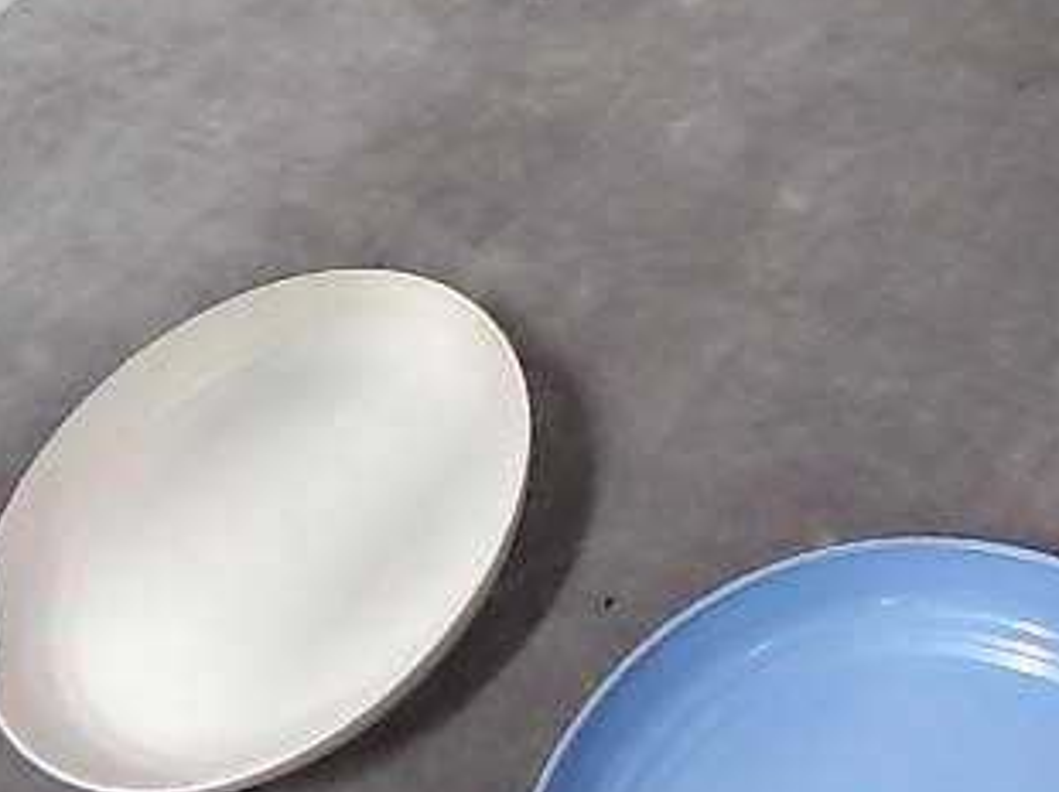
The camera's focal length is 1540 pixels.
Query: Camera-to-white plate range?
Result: It's 20.6 inches away.
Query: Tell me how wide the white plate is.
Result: Looks like 7.7 inches.
